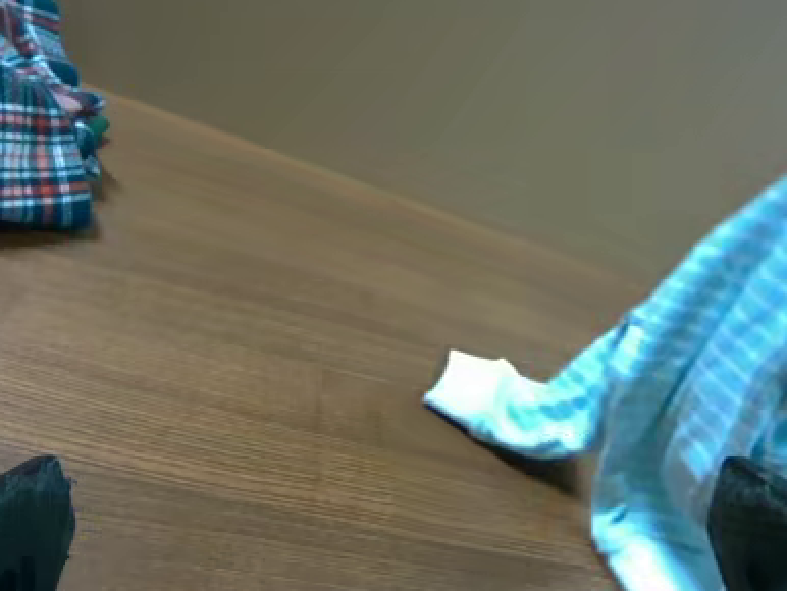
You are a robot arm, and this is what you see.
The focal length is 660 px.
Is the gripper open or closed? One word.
Open
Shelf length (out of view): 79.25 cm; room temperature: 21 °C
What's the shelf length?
79.25 cm
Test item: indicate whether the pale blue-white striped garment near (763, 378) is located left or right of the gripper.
right
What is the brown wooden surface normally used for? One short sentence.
It looks like a tabletop, normally used for putting things on.
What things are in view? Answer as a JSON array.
["dark plaid cloth", "light blue and white garment", "brown wooden surface", "plain grey-brown background", "two dark gripper fingers"]
